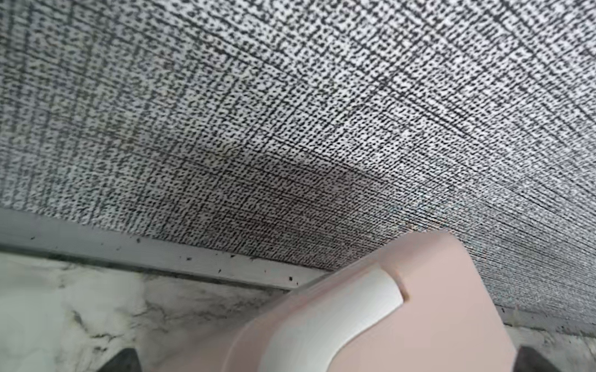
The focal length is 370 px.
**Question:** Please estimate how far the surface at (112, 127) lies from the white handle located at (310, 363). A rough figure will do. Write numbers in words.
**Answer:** sixteen centimetres

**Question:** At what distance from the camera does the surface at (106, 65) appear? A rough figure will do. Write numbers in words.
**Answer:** seventeen centimetres

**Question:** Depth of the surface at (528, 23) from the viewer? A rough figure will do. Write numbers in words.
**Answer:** sixteen centimetres

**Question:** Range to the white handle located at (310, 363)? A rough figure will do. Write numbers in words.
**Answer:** thirteen centimetres

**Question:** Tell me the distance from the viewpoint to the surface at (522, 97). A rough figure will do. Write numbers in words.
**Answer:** twenty centimetres

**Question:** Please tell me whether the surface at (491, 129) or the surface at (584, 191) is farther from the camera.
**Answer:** the surface at (584, 191)

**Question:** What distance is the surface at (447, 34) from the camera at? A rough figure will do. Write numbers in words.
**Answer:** sixteen centimetres

